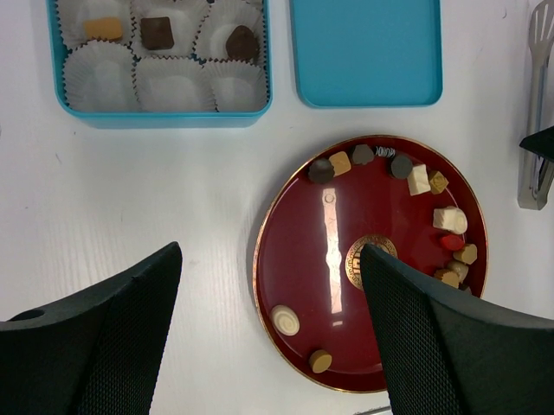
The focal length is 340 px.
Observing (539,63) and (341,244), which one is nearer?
(341,244)

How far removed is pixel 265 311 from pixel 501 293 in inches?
13.29

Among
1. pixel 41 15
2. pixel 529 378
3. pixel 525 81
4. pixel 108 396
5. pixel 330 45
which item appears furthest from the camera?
pixel 525 81

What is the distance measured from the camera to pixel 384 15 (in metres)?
0.400

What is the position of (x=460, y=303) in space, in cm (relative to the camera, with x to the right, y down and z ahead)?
(4.5, 2.3, 8.3)

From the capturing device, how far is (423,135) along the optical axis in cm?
42.2

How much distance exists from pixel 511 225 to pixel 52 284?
562 millimetres

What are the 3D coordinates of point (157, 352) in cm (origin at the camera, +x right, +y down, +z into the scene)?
(-4.2, 5.0, 11.9)

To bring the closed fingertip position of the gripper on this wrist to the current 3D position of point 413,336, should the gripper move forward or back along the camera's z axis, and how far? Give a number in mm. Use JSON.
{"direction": "back", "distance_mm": 54}

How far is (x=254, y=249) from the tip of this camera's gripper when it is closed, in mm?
211

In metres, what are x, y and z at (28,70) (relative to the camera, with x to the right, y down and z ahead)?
(-0.235, -0.131, 0.317)

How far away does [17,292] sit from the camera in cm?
32.5

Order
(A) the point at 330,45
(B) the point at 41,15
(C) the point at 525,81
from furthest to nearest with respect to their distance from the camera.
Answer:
(C) the point at 525,81 > (A) the point at 330,45 > (B) the point at 41,15

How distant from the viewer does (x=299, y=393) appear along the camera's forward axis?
1.321ft

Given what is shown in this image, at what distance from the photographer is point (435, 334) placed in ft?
0.270

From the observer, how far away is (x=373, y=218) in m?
0.407

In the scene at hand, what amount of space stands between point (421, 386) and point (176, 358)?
33.3 centimetres

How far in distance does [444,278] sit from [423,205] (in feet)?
0.309

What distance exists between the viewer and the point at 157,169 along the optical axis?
0.350 meters

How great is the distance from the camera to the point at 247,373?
38.5 cm

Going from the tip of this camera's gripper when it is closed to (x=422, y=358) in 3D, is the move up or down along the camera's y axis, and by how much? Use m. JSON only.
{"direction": "down", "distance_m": 0.021}

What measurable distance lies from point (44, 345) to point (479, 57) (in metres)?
0.530

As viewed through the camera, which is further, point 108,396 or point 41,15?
point 41,15

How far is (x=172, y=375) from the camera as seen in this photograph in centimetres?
36.5

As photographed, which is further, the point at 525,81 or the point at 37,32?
the point at 525,81

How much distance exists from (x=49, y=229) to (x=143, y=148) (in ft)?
0.393

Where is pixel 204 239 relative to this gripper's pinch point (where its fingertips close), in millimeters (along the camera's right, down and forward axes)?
(-75, 15, 216)
